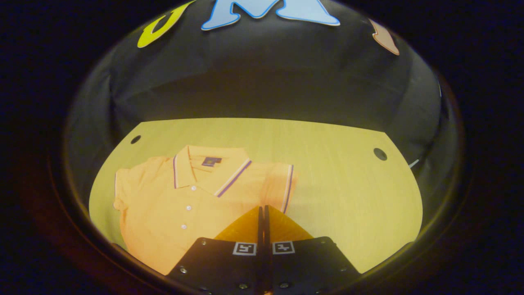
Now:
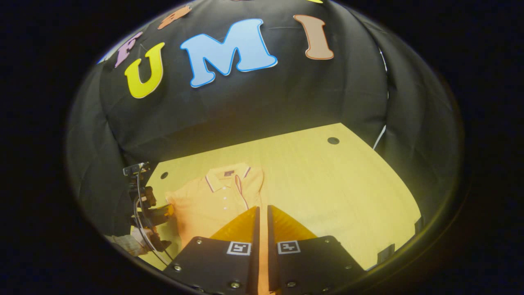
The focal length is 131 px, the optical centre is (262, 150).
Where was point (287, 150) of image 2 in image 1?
[317, 147]
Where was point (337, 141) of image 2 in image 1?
[384, 156]
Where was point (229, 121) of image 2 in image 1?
[240, 80]
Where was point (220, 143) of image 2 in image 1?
[218, 111]
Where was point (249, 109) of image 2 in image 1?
[277, 69]
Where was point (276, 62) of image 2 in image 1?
[337, 23]
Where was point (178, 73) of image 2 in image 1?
[195, 13]
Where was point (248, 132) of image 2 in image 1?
[263, 105]
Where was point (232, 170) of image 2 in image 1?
[219, 158]
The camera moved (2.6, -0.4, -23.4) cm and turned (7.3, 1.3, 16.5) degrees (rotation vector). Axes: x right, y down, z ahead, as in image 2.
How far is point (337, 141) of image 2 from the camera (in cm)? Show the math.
In image 1: (384, 156)
Lens distortion: too large to triangulate
Depth ≈ 52.4 cm
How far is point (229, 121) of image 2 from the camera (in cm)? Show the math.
In image 1: (240, 80)
Lens distortion: too large to triangulate
Depth ≈ 58.6 cm
